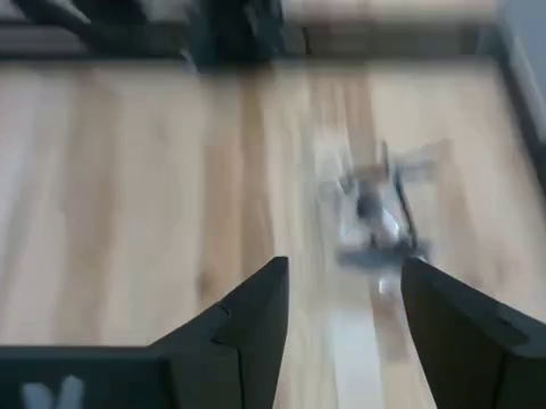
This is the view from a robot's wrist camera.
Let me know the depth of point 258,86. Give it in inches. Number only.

18.3

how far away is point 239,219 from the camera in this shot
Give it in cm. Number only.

39.9

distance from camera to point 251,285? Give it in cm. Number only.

8.5

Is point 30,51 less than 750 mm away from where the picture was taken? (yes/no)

Yes

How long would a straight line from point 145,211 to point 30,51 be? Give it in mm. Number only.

252

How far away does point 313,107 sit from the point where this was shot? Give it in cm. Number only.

45.3

